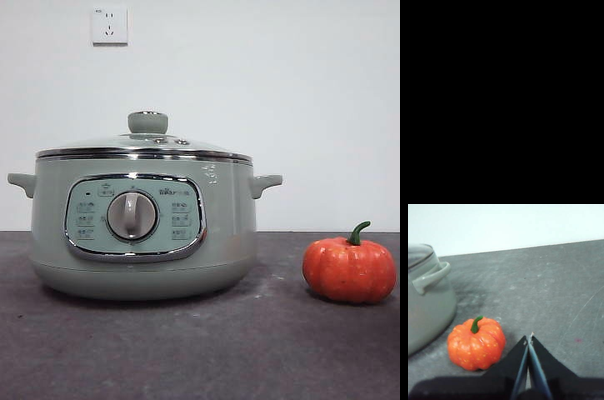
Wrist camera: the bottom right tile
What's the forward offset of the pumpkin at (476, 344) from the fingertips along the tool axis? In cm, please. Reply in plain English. Only counting the approach direction, the pumpkin at (476, 344) is forward of the fingertip plane by 10.1 centimeters.
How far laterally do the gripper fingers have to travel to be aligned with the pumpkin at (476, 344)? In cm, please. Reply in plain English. Taken left-right from the claw, the pumpkin at (476, 344) is located 6.9 centimeters left.
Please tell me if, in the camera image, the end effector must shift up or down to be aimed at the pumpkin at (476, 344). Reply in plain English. To point straight at the pumpkin at (476, 344), the robot's hand shifts in its camera picture down.
